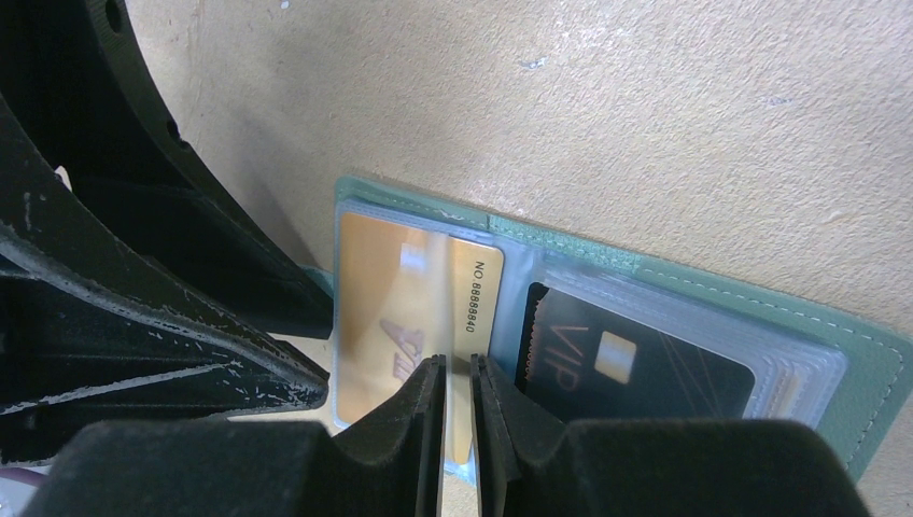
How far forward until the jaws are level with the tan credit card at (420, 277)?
approx. 0.023 metres

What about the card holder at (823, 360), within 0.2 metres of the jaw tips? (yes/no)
yes

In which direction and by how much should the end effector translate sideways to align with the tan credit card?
left 0.011 metres

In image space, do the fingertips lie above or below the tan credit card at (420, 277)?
below

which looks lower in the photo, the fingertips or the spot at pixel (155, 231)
the fingertips

